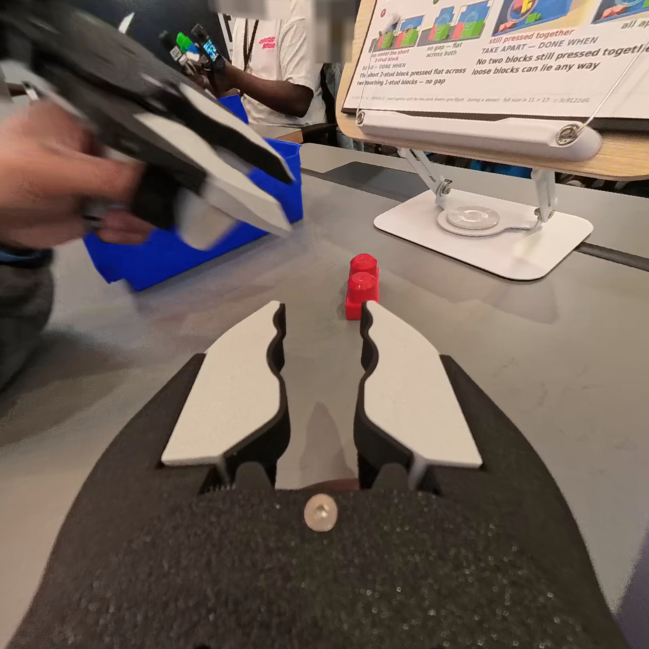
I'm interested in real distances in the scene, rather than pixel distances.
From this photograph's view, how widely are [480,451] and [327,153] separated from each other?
79.5 cm

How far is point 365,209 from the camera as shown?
442 mm

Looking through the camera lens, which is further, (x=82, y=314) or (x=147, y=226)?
(x=82, y=314)

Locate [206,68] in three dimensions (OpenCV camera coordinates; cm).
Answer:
(-43.1, -93.2, 99.1)

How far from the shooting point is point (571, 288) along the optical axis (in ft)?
0.852

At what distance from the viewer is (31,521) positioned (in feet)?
0.576

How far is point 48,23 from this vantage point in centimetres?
12.5

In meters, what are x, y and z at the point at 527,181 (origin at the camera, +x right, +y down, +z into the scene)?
(0.325, -0.229, 0.436)

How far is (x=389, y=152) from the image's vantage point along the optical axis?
9.199 ft

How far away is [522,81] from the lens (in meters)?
0.199

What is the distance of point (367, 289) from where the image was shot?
24.3cm

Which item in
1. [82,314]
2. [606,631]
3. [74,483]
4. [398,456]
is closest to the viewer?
[606,631]

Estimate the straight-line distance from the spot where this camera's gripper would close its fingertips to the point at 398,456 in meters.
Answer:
0.090

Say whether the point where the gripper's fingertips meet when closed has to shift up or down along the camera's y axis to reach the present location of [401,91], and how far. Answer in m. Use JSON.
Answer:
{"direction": "up", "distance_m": 0.219}

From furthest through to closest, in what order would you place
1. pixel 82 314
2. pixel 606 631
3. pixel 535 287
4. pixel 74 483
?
pixel 82 314, pixel 535 287, pixel 74 483, pixel 606 631

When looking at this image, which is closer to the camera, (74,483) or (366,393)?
(366,393)

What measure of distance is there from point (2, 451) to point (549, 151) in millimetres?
461

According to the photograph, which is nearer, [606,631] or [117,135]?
[606,631]

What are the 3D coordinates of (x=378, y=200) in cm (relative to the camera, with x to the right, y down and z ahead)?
(9.1, -20.8, 45.8)

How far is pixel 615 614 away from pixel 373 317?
0.552ft

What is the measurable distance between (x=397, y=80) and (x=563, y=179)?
2.423 meters

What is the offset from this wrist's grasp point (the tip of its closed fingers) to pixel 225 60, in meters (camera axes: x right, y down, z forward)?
(-0.364, -0.963, 0.859)

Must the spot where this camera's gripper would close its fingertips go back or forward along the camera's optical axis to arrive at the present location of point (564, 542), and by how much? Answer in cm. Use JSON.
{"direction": "back", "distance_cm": 9.4}

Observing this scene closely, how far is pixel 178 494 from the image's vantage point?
0.181ft

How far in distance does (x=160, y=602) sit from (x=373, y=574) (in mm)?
32

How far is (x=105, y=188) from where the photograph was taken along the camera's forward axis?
0.153 metres

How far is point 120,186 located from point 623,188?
216.2 cm
